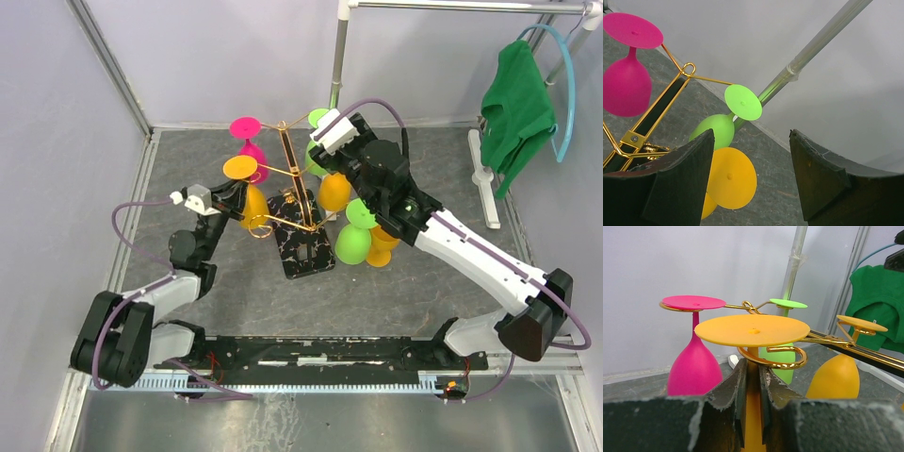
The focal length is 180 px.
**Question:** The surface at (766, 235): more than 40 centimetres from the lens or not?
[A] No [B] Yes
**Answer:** [B]

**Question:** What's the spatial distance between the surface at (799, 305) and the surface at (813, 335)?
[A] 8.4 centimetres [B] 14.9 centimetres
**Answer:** [B]

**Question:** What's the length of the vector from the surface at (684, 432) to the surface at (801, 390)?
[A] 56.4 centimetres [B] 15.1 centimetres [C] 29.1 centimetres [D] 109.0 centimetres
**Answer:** [A]

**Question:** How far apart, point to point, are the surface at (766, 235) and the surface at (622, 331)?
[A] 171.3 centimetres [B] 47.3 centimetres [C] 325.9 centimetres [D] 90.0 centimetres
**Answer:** [B]

